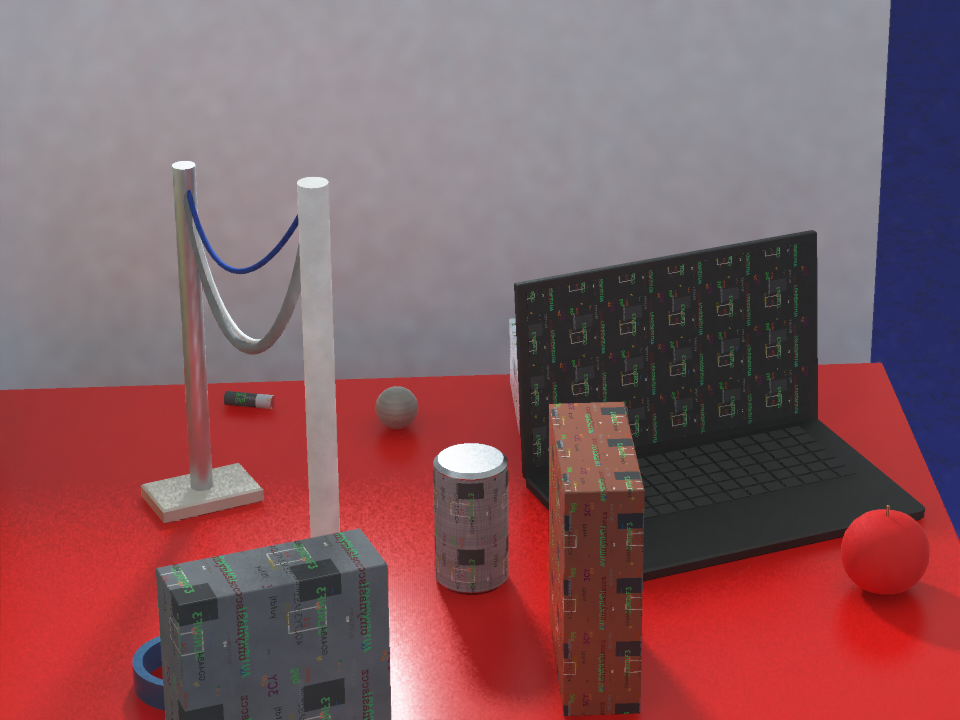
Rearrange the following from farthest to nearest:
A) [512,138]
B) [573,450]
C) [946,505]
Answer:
[946,505] → [512,138] → [573,450]

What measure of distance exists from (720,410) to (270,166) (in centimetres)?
54.8

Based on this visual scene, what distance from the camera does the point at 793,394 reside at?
108.63 inches

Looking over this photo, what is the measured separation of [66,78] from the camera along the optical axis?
2.858 meters

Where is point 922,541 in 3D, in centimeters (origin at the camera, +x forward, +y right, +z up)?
(245.7, 38.9, -16.0)

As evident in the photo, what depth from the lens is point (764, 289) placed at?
2.709 m

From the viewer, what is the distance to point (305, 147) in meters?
2.904

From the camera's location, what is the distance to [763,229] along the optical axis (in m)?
2.971

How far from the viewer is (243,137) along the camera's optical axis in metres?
2.895

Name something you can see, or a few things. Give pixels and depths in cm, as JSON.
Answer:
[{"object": "box", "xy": [595, 558], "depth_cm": 224.3}, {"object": "laptop", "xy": [702, 397], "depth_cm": 271.9}]

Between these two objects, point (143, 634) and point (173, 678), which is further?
point (143, 634)

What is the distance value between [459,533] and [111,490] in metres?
0.400

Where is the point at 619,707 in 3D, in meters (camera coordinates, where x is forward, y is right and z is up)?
(2.304, 0.115, -0.287)

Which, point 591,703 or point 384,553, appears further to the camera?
point 384,553

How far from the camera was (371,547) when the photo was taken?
6.962 ft

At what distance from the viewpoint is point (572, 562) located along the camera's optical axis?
2244mm

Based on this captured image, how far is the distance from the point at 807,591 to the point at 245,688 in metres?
0.613

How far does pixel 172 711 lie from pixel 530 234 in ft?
3.179
